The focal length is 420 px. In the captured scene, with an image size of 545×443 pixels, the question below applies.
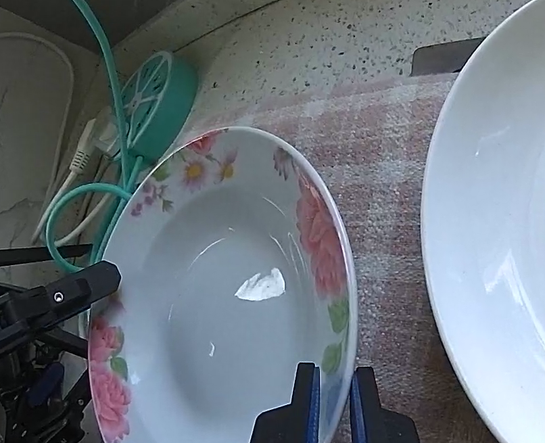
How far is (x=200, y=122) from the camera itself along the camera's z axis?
1.084ft

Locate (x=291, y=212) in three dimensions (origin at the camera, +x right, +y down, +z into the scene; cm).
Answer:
(0.7, -0.3, 16.5)

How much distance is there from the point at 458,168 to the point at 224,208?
0.115 m

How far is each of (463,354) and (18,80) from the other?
49.1cm

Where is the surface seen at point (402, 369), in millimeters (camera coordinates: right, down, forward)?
(45, 51, 135)

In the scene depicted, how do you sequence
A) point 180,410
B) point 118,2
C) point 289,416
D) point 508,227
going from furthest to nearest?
point 118,2 → point 180,410 → point 508,227 → point 289,416

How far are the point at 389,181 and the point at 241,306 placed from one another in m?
0.084

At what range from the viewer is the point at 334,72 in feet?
0.813

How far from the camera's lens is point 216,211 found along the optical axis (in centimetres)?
20.6

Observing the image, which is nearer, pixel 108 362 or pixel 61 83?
pixel 108 362

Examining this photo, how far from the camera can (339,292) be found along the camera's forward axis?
127mm

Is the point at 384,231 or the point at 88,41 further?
the point at 88,41

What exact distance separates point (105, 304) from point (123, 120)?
0.167m

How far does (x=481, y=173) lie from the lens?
0.121 m

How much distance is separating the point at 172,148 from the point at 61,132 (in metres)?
0.186

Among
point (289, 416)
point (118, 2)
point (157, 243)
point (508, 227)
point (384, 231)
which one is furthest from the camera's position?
point (118, 2)

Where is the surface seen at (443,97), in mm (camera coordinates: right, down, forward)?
(69, -54, 160)

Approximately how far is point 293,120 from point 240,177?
0.154 ft

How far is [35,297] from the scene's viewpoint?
0.167 m

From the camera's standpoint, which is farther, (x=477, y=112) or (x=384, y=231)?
(x=384, y=231)

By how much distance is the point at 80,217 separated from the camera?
1.293ft

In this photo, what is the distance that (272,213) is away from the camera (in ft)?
0.585

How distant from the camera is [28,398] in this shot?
35.1cm
